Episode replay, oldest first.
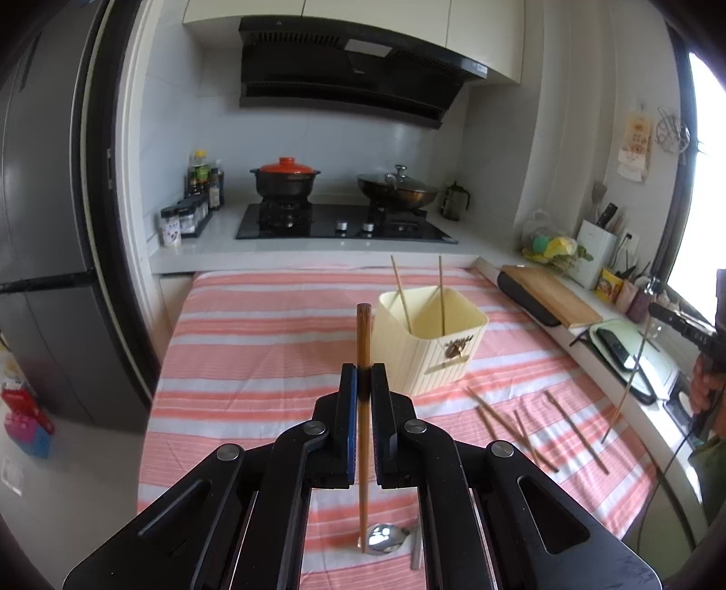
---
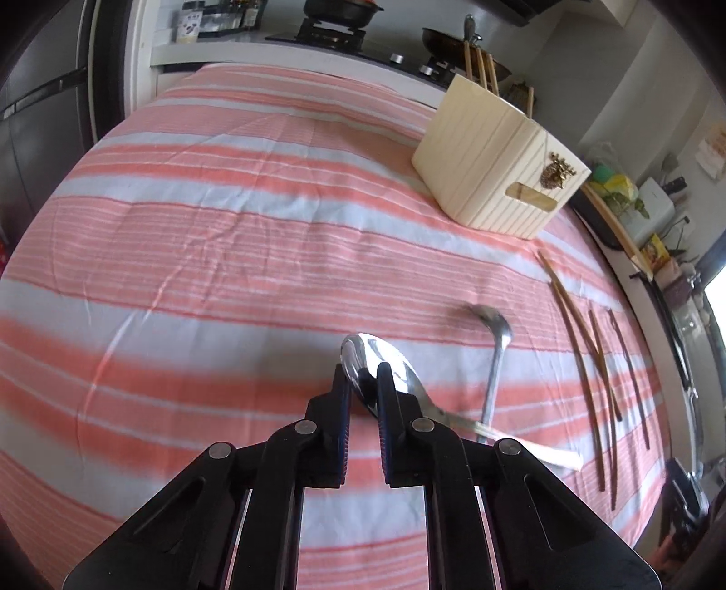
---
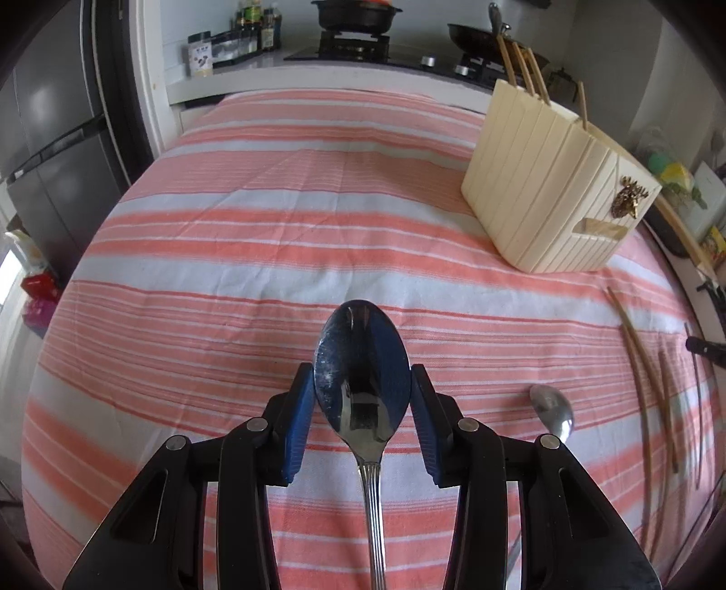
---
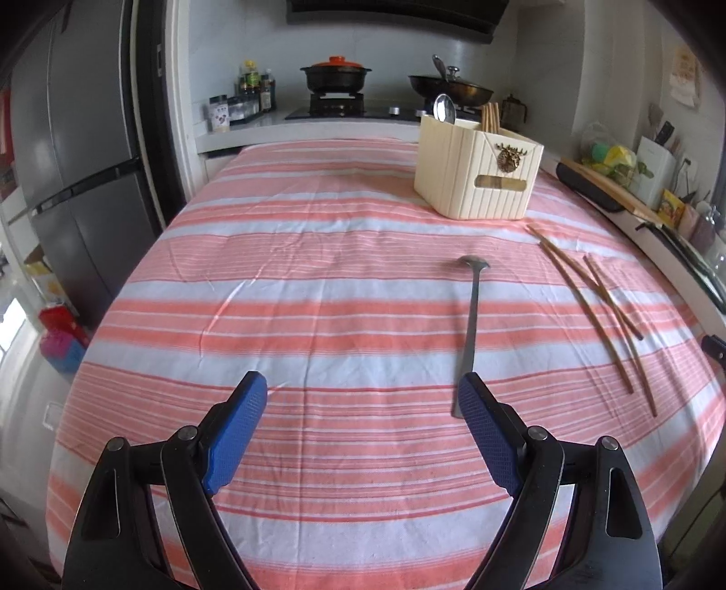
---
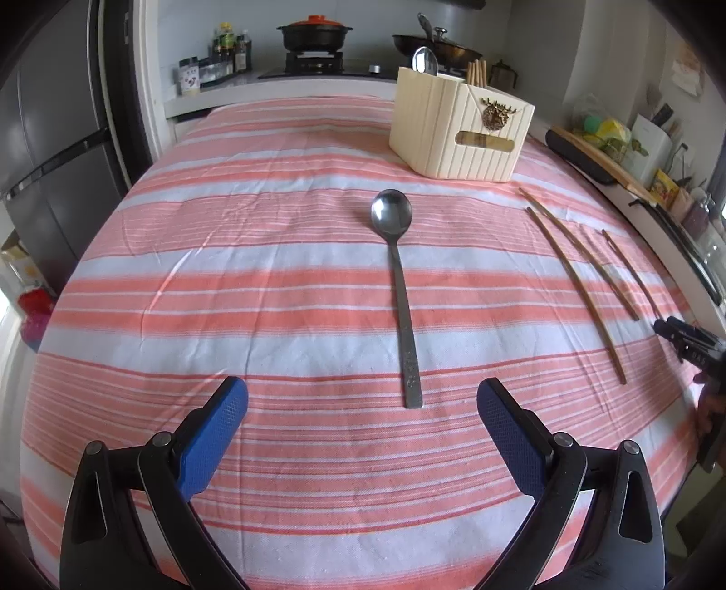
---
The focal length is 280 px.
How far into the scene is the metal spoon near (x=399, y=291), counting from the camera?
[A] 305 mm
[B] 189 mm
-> [B]
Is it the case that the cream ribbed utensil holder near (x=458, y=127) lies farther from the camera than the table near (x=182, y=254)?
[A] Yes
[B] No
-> [A]
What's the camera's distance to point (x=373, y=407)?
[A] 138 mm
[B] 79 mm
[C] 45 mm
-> [A]
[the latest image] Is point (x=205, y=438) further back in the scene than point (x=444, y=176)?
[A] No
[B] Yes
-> [A]
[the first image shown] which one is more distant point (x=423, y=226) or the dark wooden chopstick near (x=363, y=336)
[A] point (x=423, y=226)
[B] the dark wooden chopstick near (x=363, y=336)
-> [A]
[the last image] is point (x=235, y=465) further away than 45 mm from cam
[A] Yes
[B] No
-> [A]
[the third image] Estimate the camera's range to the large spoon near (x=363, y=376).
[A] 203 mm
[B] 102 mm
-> [B]
